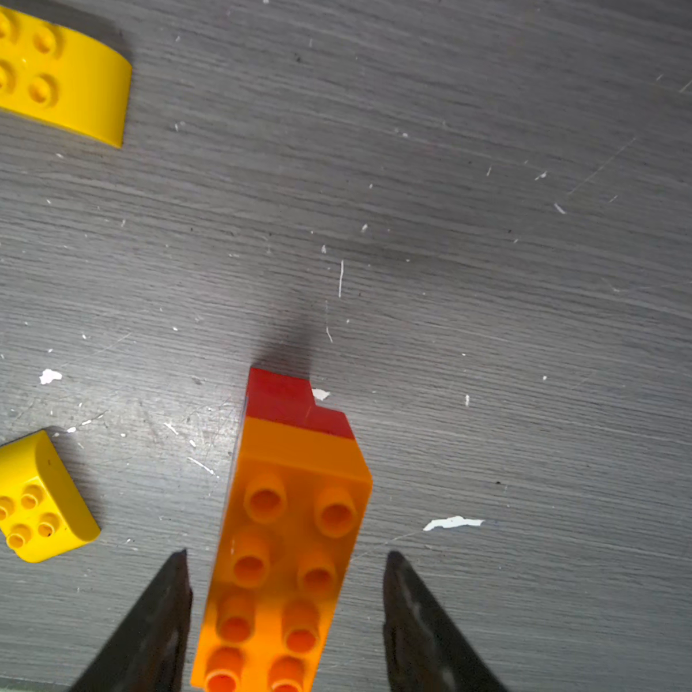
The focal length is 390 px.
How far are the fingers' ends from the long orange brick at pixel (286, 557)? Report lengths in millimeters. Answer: 4
